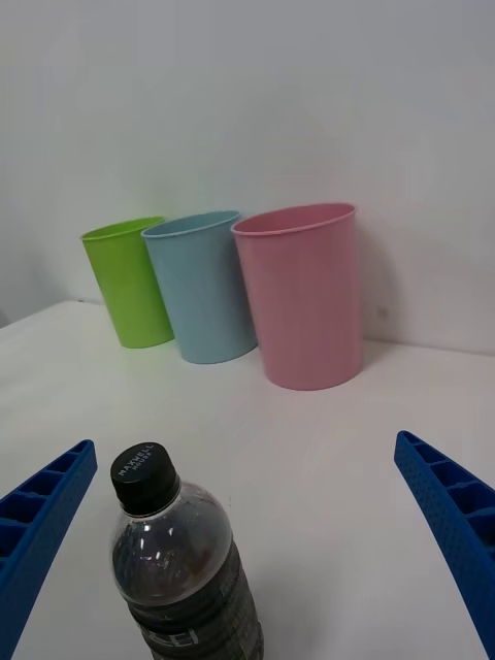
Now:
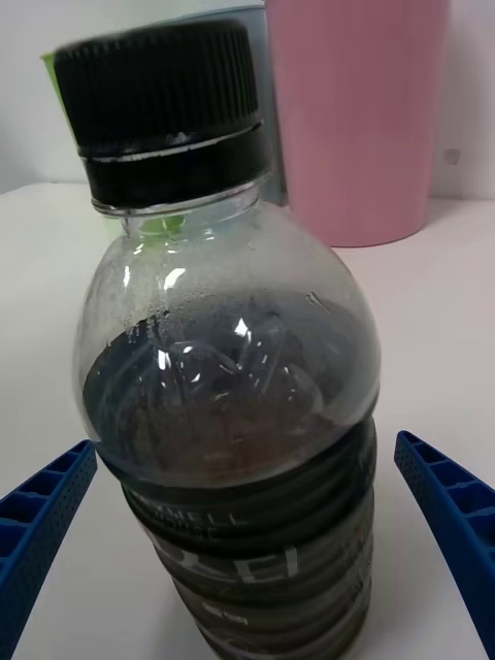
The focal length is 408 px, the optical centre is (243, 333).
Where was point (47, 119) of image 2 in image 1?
[78, 255]
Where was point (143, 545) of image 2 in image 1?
[138, 630]
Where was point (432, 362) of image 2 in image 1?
[336, 499]
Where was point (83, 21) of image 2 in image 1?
[110, 197]
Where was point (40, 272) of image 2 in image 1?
[70, 402]
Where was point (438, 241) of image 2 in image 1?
[366, 387]
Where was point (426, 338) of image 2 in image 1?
[336, 478]
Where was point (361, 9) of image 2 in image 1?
[291, 252]
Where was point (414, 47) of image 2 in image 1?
[330, 269]
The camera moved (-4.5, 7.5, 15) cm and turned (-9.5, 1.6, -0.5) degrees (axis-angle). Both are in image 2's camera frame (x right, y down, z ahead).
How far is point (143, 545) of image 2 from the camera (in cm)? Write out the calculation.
Match in image 1: (138, 630)
Lens distortion: too large to triangulate
Depth ≈ 18.6 cm
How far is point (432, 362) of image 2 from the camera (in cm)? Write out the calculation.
Match in image 1: (336, 499)
Lens distortion: small
With the camera's turn undone = (336, 499) rotated by (9.5, -1.6, 0.5) degrees = (319, 424)
Shift in x = 319 − 432 = -113 px
Pixels from centre = 319 − 243 = 76 px
Depth = (focal length × move right − pixels from centre × move ahead) / shift = (408 × (-4.5) − 76 × 15) / (-113) = (-1836 − 1140) / (-113) = -2976 / (-113) = 26.3 cm
